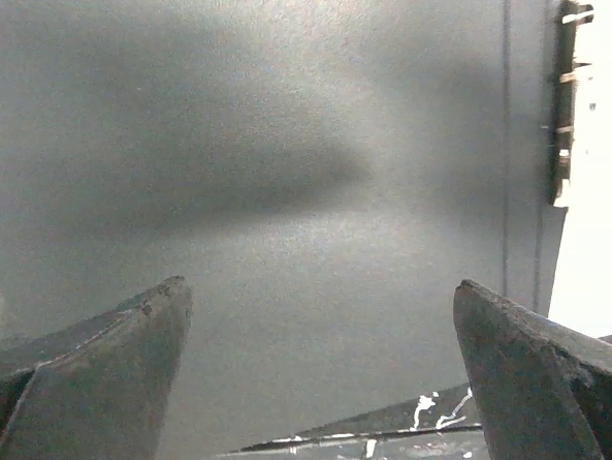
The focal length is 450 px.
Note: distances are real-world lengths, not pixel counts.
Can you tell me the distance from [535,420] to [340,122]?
13.4 centimetres

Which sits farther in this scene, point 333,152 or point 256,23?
point 333,152

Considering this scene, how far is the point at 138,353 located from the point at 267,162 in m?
0.102

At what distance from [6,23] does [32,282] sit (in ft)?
0.338

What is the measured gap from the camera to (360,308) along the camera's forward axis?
0.230 meters

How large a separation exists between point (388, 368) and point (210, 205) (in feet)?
0.452

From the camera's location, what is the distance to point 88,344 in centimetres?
9.1

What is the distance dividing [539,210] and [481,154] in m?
0.048

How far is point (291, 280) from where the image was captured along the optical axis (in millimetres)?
217

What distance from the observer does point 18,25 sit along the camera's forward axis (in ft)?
0.517

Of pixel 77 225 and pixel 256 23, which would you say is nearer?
pixel 256 23

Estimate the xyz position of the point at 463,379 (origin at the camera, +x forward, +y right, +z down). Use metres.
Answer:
(0.265, 0.096, 0.091)

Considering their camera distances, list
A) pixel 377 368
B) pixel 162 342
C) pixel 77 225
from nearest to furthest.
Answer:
pixel 162 342
pixel 77 225
pixel 377 368

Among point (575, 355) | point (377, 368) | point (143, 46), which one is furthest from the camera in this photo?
point (377, 368)

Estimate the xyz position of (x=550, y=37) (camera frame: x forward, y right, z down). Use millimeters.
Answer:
(186, 106, -83)

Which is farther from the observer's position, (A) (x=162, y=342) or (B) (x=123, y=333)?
(A) (x=162, y=342)

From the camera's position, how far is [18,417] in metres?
0.069

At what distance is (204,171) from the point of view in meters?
0.188

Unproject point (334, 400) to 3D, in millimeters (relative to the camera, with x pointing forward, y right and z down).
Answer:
(255, 17, 98)

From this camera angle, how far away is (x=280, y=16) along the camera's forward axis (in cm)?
16.9

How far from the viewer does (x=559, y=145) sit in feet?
0.678

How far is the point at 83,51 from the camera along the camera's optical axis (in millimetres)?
164

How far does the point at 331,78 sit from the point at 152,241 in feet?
0.339
